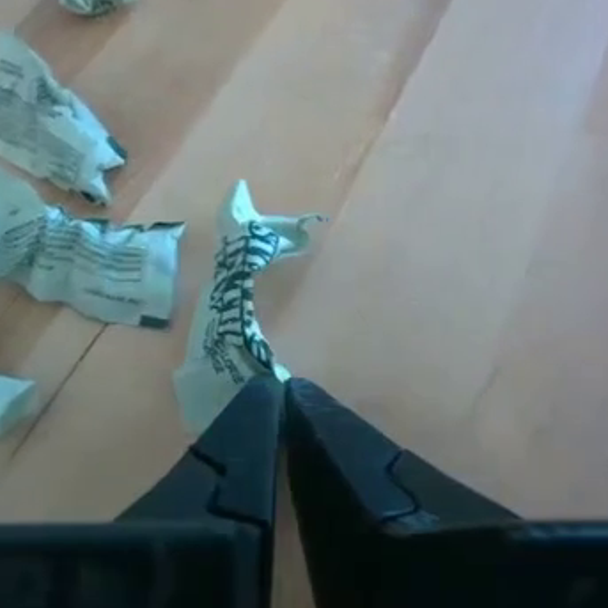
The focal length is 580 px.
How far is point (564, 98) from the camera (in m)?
0.141
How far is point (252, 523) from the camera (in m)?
0.058
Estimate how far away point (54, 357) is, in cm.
12.1
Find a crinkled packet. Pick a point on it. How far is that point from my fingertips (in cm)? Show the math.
Where the fingertips would meet: at (294, 411), depth ≈ 10.9 cm
Crinkled packet: at (38, 128), depth ≈ 14.1 cm
Ahead = object depth - fingertip depth = 14.1 - 10.9 = 3.2 cm
Right of the fingertips ≈ -5.9 cm
Down from the fingertips ≈ -6.3 cm
Straight-line distance = √(ahead² + right² + down²) = √(3.2² + (-5.9)² + (-6.3)²) = 9.2 cm
